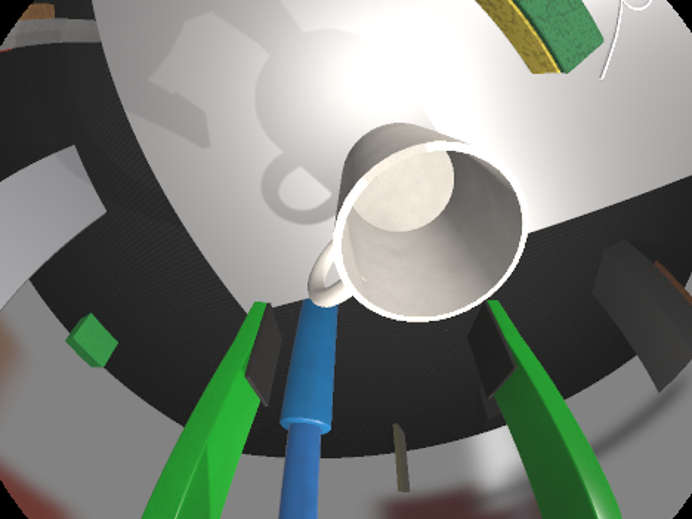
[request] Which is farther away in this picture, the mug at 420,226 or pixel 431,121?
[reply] The mug at 420,226
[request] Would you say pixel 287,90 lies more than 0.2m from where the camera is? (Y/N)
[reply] N
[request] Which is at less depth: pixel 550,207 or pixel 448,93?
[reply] Pixel 448,93
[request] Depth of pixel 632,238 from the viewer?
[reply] 1.038m
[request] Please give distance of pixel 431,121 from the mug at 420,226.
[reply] 0.074m
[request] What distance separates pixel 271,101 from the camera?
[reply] 0.135m
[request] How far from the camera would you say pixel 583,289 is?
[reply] 1.302m
